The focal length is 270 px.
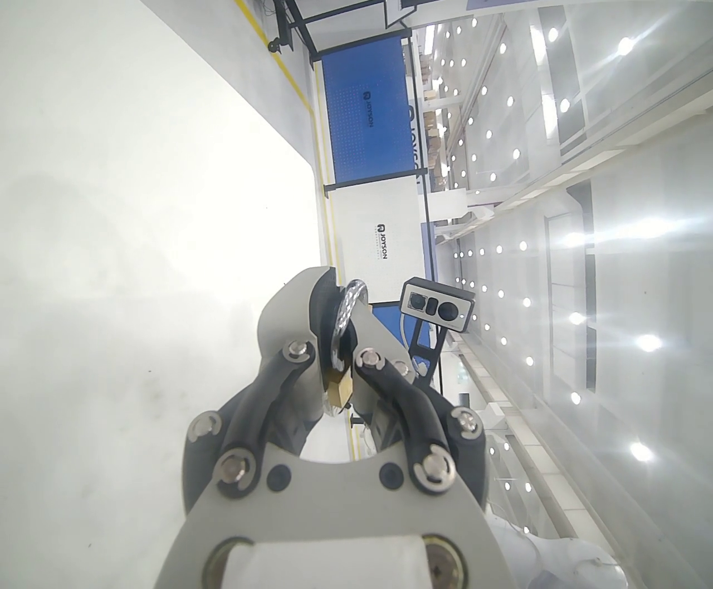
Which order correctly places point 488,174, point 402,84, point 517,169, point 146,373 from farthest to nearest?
point 488,174 > point 517,169 > point 402,84 > point 146,373

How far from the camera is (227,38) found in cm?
147.8

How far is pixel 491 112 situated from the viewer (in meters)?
4.67

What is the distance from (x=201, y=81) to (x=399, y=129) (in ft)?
10.66

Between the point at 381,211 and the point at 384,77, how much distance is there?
1509mm

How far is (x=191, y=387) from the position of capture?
0.26 m

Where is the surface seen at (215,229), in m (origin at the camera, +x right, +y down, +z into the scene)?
(-0.151, -0.076, 0.306)

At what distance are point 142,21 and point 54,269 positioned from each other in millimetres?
230

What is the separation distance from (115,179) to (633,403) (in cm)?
511.3

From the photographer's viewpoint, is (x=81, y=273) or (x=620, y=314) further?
(x=620, y=314)

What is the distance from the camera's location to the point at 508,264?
531.5cm

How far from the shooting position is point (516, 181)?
4494 mm

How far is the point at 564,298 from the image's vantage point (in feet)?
13.52

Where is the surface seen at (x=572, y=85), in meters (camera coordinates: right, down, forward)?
(2.928, -2.709, 3.121)

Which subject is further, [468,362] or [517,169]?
[468,362]

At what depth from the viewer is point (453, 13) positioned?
2.47 m

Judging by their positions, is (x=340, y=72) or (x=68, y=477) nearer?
(x=68, y=477)

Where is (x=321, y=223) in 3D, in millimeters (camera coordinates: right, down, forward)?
(-282, -815, 3020)

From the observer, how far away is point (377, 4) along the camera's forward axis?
234.7cm

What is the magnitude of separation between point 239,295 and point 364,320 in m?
0.28

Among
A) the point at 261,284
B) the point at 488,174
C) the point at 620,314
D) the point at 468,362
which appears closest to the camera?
the point at 261,284

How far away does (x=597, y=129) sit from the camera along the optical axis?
2994mm

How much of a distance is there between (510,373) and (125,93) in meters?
6.72
